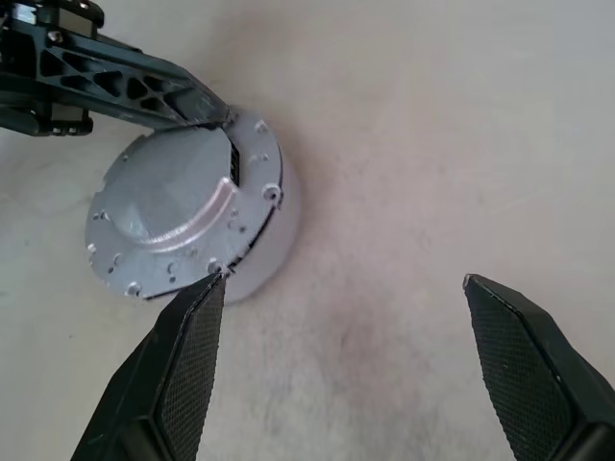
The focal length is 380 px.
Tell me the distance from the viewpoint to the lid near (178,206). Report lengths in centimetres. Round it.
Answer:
15 centimetres from the camera.
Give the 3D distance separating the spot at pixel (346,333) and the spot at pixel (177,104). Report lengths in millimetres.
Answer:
115 millimetres or so.
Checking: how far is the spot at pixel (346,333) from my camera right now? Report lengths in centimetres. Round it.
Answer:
It's 15 centimetres away.
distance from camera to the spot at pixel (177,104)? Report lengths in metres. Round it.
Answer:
Approximately 0.16 metres.
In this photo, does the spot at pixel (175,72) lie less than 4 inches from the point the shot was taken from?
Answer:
No.
